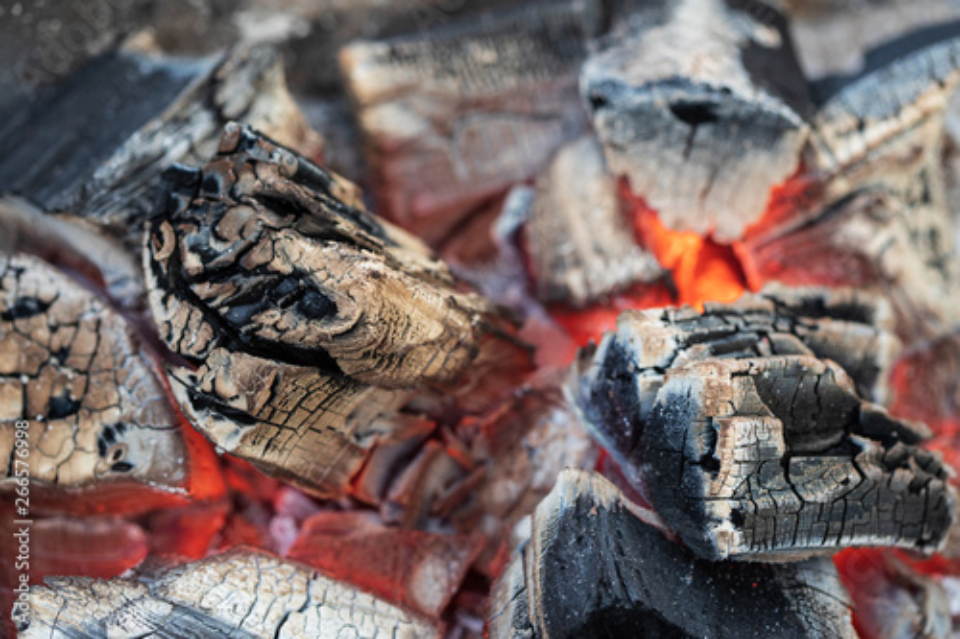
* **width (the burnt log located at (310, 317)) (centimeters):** 7.3
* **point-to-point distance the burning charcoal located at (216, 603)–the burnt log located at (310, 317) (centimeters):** 8.0
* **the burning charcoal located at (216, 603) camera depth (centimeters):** 23.2
